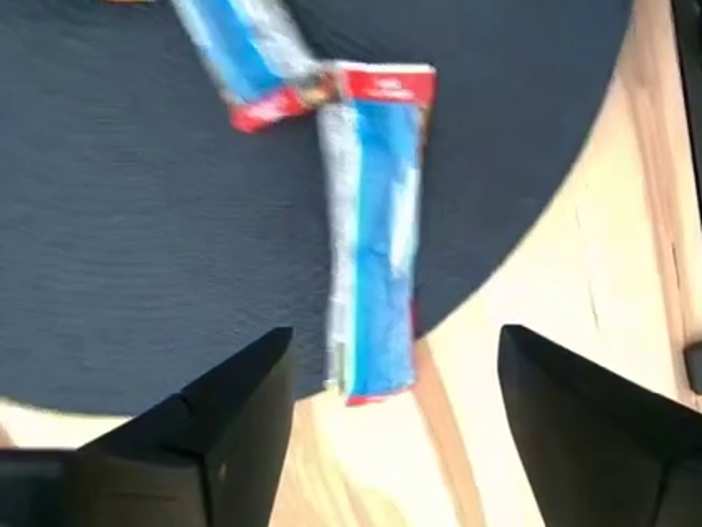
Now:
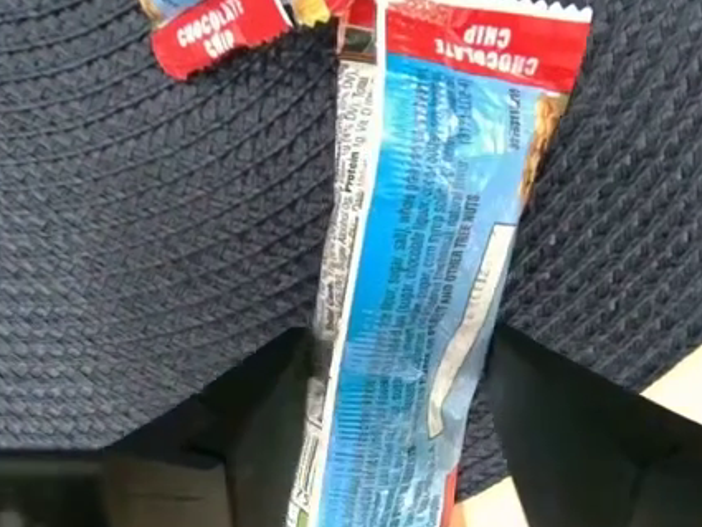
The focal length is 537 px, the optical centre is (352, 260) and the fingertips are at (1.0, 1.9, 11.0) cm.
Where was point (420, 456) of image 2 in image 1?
[394, 288]
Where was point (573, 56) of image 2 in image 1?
[428, 86]
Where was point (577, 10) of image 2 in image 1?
[428, 68]
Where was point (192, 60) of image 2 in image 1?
[257, 124]
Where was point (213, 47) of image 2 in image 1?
[268, 117]
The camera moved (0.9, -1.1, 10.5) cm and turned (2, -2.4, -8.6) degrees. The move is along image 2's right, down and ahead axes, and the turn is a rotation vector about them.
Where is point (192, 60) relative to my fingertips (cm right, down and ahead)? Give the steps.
Same point in image 1: (257, 124)
Lens distortion: small
With the camera's turn undone = (257, 124) rotated by (-2, 2.4, 8.6) degrees = (300, 134)
Parallax in x = 300 - 192 = 108 px
Pixels from centre = 300 - 352 = -52 px
Depth = (focal length * move right - pixels from centre * move ahead) / parallax = (537 * 0.9 - (-52) * 10.5) / 108 = (483.3 - (-546)) / 108 = 1029.3 / 108 = 9.5 cm
Right of the camera = (x - centre x) * depth / focal length = (192 - 352) * 9.5 / 537 = -2.8 cm
Down from the camera = (y - centre y) * depth / focal length = (60 - 260) * 9.5 / 537 = -3.5 cm
Offset = (right, down, depth) - fingertips = (-2.8, -3.5, 9.5) - (1.0, 1.9, 11.0) = (-3.8, -5.4, -1.5) cm
Between the fingers? no
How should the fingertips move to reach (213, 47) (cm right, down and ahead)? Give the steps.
Same point in image 1: (268, 117)
Lens distortion: small
With the camera's turn undone = (268, 117) rotated by (-2, 2.4, 8.6) degrees = (312, 128)
Parallax in x = 312 - 213 = 99 px
Pixels from centre = 312 - 352 = -40 px
Depth = (focal length * move right - pixels from centre * move ahead) / parallax = (537 * 0.9 - (-40) * 10.5) / 99 = (483.3 - (-420)) / 99 = 903.3 / 99 = 9.1 cm
Right of the camera = (x - centre x) * depth / focal length = (213 - 352) * 9.1 / 537 = -2.4 cm
Down from the camera = (y - centre y) * depth / focal length = (47 - 260) * 9.1 / 537 = -3.6 cm
Offset = (right, down, depth) - fingertips = (-2.4, -3.6, 9.1) - (1.0, 1.9, 11.0) = (-3.4, -5.5, -1.9) cm
Between the fingers? no
